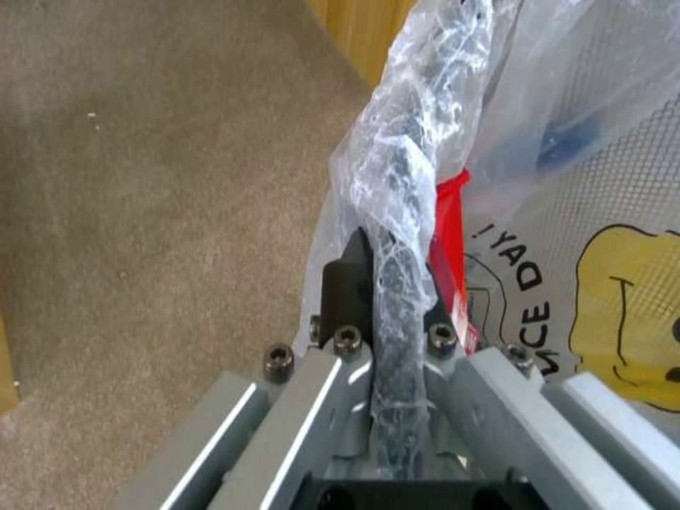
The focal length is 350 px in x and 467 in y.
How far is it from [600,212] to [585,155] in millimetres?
30

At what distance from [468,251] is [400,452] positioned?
191 mm

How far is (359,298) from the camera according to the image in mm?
113

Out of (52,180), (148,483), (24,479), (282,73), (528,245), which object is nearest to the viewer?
(148,483)

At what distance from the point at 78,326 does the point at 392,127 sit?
52.3 cm

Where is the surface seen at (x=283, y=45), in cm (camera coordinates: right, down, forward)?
(-12.0, -35.0, 76.2)

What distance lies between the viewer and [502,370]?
0.274ft

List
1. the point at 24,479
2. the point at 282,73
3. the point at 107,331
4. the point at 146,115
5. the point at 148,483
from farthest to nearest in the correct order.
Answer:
the point at 282,73 → the point at 146,115 → the point at 107,331 → the point at 24,479 → the point at 148,483

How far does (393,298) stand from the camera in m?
0.105

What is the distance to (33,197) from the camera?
53.9 cm

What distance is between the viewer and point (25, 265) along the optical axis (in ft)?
1.623

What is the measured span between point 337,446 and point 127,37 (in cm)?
84.1

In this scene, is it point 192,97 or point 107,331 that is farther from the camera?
point 192,97

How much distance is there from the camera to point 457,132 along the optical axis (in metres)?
0.134

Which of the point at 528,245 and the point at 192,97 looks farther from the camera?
the point at 192,97

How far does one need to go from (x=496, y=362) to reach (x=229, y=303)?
1.555ft

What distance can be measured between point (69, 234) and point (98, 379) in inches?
7.48

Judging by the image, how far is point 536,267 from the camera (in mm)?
247

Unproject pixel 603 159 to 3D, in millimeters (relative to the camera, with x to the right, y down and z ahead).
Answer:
(155, -42, 199)

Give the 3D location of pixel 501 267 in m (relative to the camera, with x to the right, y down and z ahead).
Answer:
(0.123, 0.006, 0.260)

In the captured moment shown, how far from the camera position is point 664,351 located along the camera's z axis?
20.3cm

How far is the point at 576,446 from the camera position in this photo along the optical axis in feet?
0.216

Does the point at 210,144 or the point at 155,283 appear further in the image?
the point at 210,144
